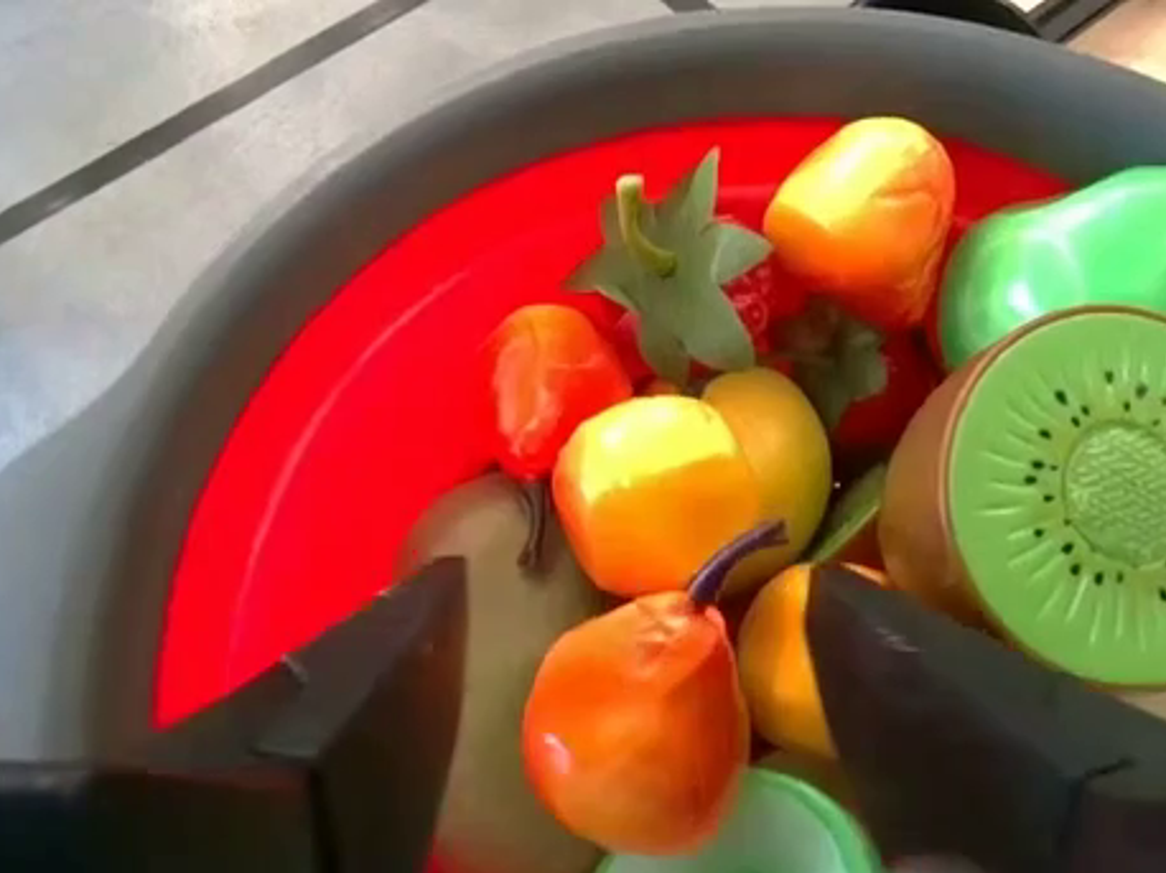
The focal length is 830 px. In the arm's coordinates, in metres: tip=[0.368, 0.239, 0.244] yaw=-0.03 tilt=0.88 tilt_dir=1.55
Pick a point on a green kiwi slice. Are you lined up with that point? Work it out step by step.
Green kiwi slice: pixel (1123, 507)
Spot straight below the gripper: (636, 608)
Error right in the picture ≈ 0.058 m
Error up in the picture ≈ 0.007 m
Picture right, in the arm's axes = (cos(yaw), sin(yaw)) = (cos(-0.03), sin(-0.03)) = (1.000, -0.030)
Picture up, in the arm's axes = (-sin(yaw), cos(yaw)) = (0.030, 1.000)
Move = error right * picture right + error up * picture up = 0.058 * (1.000, -0.030) + 0.007 * (0.030, 1.000) = (0.058, 0.005) m
New position = tip + move = (0.368, 0.239) + (0.058, 0.005) = (0.426, 0.244) m
Length of the move = sqrt(0.058^2 + 0.005^2) = 0.058 m
Lined up (within 0.02 m)? 0.058 >= 0.02, so no
